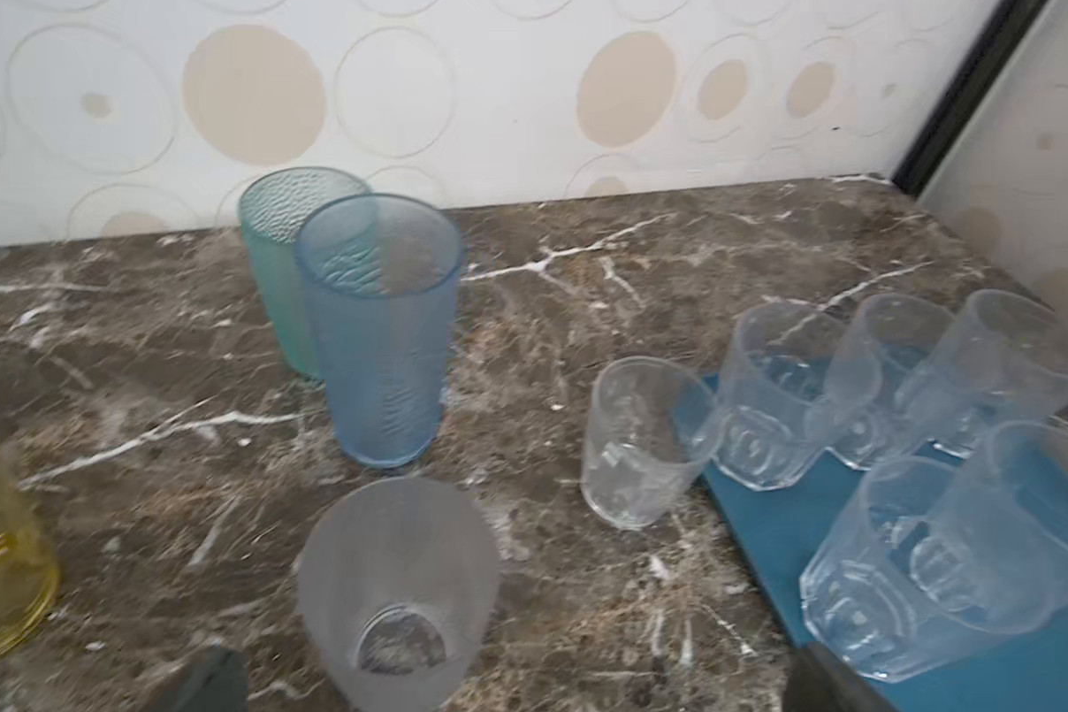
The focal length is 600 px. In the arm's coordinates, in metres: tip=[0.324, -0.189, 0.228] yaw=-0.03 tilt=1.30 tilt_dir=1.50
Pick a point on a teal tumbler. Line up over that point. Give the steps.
Teal tumbler: at (278, 202)
Where the gripper would land: below the image
Error right in the image ≈ -0.129 m
Error up in the image ≈ 0.290 m
Image right, in the arm's axes = (cos(yaw), sin(yaw)) = (cos(-0.03), sin(-0.03)) = (1.000, -0.030)
Image up, in the arm's axes = (-sin(yaw), cos(yaw)) = (0.030, 1.000)
Move = error right × image right + error up × image up = -0.129 × (1.000, -0.030) + 0.290 × (0.030, 1.000) = (-0.120, 0.294) m
Goal = tip + move = (0.324, -0.189) + (-0.120, 0.294) = (0.204, 0.105) m
Length of the move = √((-0.120)² + 0.294²) = 0.318 m
Lined up before moving (within 0.02 m)? 0.318 ≥ 0.02, so no
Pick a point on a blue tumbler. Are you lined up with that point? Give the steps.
Blue tumbler: at (372, 319)
Where the gripper would land: below the image
Error right in the image ≈ -0.052 m
Error up in the image ≈ 0.176 m
Image right, in the arm's axes = (cos(yaw), sin(yaw)) = (cos(-0.03), sin(-0.03)) = (1.000, -0.030)
Image up, in the arm's axes = (-sin(yaw), cos(yaw)) = (0.030, 1.000)
Move = error right × image right + error up × image up = -0.052 × (1.000, -0.030) + 0.176 × (0.030, 1.000) = (-0.047, 0.178) m
Goal = tip + move = (0.324, -0.189) + (-0.047, 0.178) = (0.277, -0.011) m
Length of the move = √((-0.047)² + 0.178²) = 0.184 m
Lined up (within 0.02 m)? 0.184 ≥ 0.02, so no
